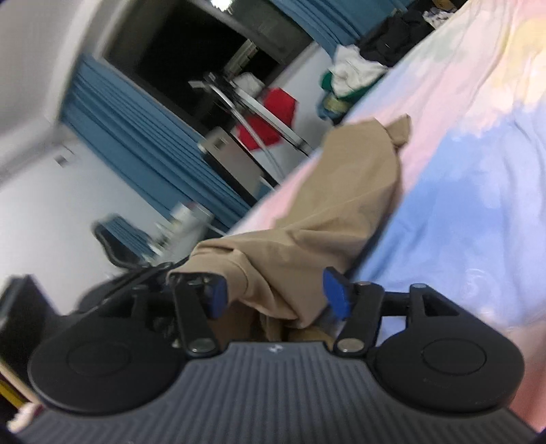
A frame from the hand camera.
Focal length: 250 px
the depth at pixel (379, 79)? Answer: 98.2 cm
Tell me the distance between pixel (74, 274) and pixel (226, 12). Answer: 211.2 cm
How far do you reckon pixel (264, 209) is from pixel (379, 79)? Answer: 84.7 cm
